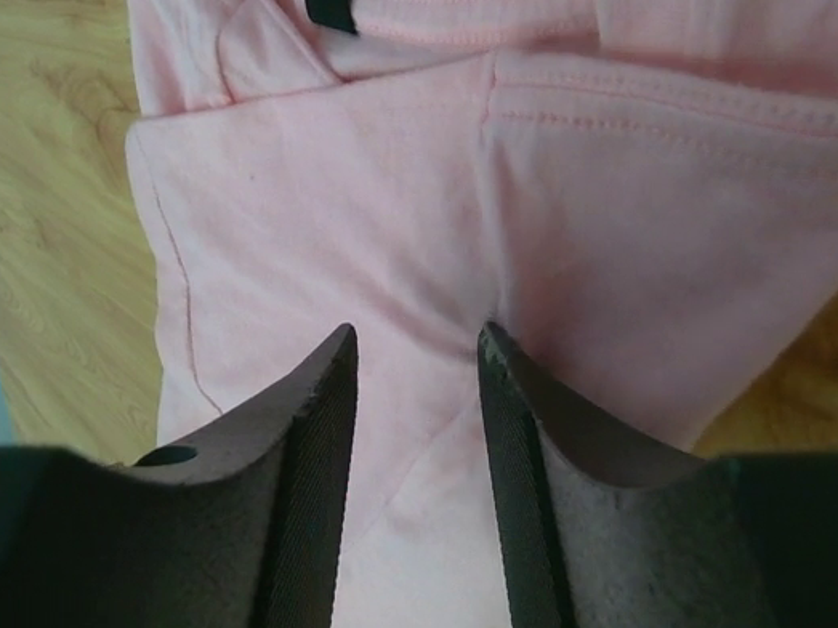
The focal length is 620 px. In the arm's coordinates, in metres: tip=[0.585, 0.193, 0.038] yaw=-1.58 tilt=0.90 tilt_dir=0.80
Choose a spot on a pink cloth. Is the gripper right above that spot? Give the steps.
Pink cloth: at (611, 132)
Going straight down, the gripper lands at: (442, 324)
Error right in the image ≈ 0.042 m
Error up in the image ≈ 0.051 m
Image right, in the arm's axes = (cos(yaw), sin(yaw)) = (cos(-1.58), sin(-1.58)) = (-0.009, -1.000)
Image up, in the arm's axes = (-sin(yaw), cos(yaw)) = (1.000, -0.009)
Move = error right · image right + error up · image up = 0.042 · (-0.009, -1.000) + 0.051 · (1.000, -0.009) = (0.051, -0.042) m
Target = tip + move = (0.585, 0.193) + (0.051, -0.042) = (0.636, 0.151) m
Length of the move = √(0.051² + (-0.042)²) = 0.066 m
Lined up (within 0.02 m)? 0.066 ≥ 0.02, so no
